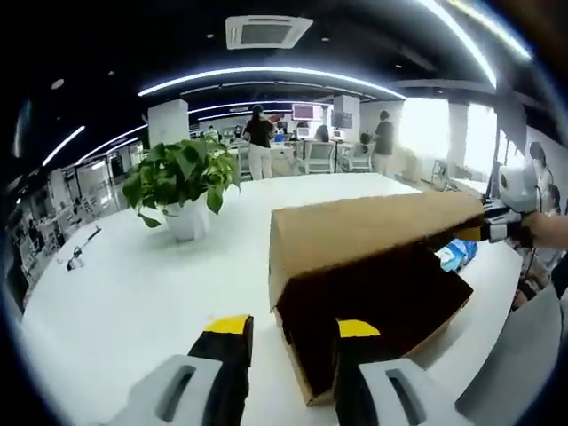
nearest pick (the potted green plant at x=182, y=177, the brown cardboard shoe box at x=390, y=306) ... The brown cardboard shoe box.
the point at x=203, y=311 behind the point at x=216, y=370 (depth) ... 237 mm.
depth at the point at x=379, y=191 ... 865 mm.
the point at x=406, y=88 z distance from camera ... 3129 mm.
